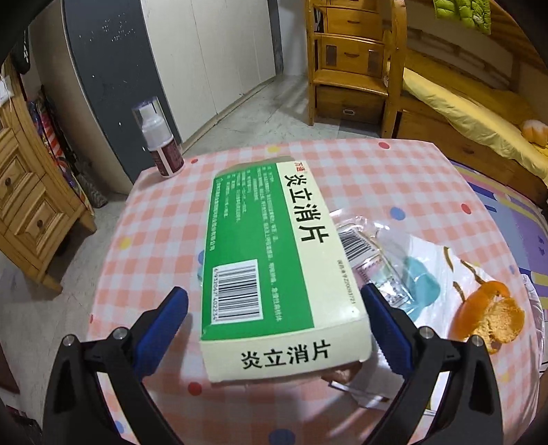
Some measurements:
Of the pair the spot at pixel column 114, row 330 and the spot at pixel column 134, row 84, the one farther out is the spot at pixel column 134, row 84.
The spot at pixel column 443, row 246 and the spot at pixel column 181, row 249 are 8.4 inches apart.
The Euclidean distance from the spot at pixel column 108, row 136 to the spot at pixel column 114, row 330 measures 35.3 inches.
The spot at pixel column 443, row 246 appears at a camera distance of 5.1 inches.
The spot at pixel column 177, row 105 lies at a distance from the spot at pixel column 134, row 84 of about 12.2 inches.
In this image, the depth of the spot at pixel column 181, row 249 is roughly 6.4 inches.
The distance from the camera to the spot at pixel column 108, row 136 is 23.8 inches.
